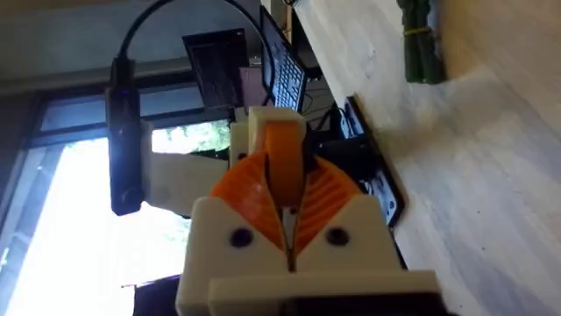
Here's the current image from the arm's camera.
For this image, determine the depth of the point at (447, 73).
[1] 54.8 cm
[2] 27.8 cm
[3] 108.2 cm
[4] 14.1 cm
[2] 27.8 cm
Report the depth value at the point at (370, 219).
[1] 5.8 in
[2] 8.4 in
[1] 5.8 in
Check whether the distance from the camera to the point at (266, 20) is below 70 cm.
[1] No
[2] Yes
[1] No
